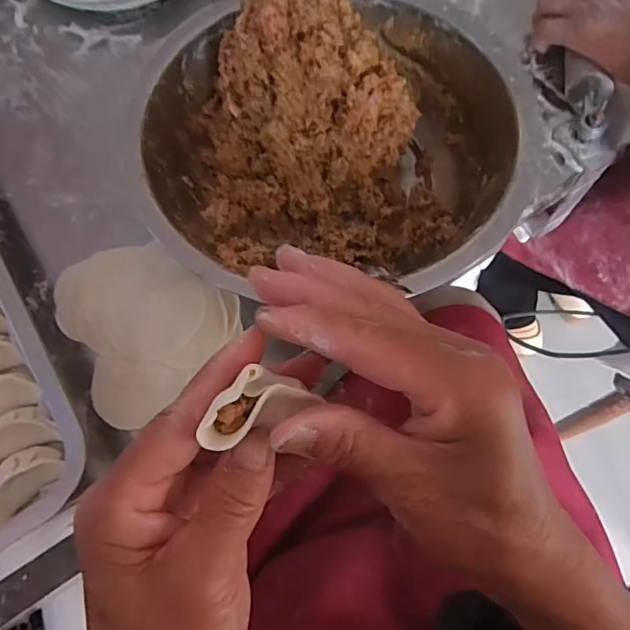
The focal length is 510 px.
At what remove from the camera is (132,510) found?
0.185 meters

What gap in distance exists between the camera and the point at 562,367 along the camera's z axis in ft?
2.962

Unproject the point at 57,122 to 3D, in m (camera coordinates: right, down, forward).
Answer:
(-0.241, -0.180, 0.481)

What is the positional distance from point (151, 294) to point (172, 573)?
25.5 centimetres

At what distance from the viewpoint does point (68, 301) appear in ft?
1.332

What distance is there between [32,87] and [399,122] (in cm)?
36.3

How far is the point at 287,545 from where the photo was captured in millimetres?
404

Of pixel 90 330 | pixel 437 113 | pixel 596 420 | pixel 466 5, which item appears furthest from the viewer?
pixel 596 420

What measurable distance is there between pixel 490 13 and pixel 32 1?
0.472 m

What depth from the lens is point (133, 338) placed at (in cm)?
38.7

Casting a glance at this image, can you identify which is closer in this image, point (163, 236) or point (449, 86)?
point (163, 236)

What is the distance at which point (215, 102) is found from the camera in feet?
1.407

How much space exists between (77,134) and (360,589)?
1.469ft

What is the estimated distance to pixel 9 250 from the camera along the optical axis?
0.435 metres

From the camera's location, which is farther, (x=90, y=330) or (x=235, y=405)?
(x=90, y=330)

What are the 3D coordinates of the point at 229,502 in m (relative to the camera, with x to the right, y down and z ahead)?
(-0.031, 0.069, 0.192)

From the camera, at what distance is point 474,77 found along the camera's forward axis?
0.397 m

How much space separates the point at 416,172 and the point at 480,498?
32.2cm

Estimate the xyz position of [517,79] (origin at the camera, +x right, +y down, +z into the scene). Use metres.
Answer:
(0.147, -0.171, 0.367)

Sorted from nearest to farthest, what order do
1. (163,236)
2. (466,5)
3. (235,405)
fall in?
(235,405), (163,236), (466,5)

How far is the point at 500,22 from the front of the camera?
0.501 m

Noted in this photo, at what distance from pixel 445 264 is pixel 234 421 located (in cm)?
17.7

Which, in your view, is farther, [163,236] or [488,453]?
[163,236]
